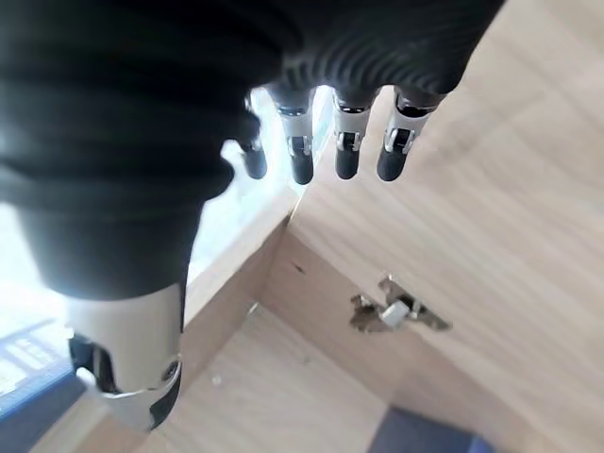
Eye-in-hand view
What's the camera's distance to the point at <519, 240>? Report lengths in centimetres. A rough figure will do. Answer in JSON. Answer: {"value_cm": 18}
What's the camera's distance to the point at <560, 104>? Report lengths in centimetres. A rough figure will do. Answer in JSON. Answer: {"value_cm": 13}
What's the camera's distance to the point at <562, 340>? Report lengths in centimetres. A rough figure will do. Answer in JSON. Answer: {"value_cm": 21}
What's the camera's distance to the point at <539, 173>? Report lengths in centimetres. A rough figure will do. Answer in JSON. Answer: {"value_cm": 15}
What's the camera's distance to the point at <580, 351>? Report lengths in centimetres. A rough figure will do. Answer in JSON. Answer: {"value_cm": 21}
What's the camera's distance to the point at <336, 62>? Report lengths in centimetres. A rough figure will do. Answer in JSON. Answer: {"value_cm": 7}
